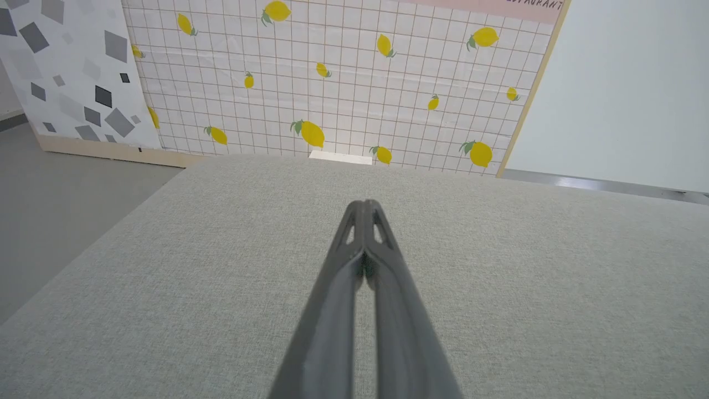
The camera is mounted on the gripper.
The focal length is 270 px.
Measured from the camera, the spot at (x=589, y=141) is 1078 millimetres away.
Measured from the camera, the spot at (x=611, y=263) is 282 millimetres away.
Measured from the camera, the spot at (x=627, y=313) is 228 millimetres away.
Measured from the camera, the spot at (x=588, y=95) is 987 millimetres away.
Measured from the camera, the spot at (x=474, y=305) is 227 millimetres away.
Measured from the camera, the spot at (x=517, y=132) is 902 millimetres away.
